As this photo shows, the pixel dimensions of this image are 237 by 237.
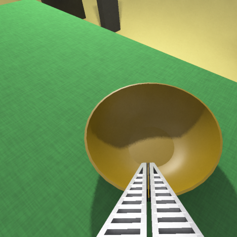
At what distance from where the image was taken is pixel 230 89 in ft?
1.146

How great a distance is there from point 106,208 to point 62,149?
0.128 meters

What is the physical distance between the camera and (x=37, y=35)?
0.594 m

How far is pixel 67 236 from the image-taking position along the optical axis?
217mm

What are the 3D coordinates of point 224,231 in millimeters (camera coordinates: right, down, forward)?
(139, 148, 190)

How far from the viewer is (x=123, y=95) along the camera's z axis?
0.297 metres

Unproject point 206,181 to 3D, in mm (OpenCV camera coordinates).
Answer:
(138, 99, 230)

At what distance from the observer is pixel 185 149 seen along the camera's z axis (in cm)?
25.6

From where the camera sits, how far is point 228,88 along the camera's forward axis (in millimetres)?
351

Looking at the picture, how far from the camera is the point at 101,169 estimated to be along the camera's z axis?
212 millimetres

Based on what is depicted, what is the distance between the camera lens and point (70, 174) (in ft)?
0.879

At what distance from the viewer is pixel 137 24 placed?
239.2 cm

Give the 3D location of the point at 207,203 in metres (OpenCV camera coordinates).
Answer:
(0.129, 0.122, 0.212)
